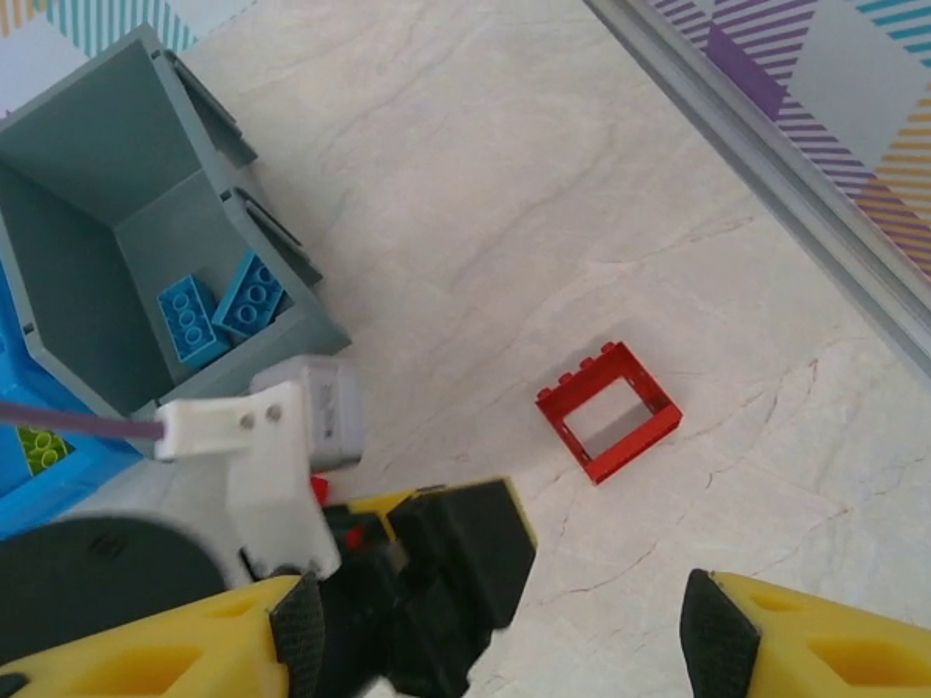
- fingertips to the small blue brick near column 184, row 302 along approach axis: 365 mm
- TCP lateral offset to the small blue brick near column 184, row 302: left by 233 mm
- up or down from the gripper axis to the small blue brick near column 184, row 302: down
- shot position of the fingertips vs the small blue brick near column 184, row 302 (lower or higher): lower
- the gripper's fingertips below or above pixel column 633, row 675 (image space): above
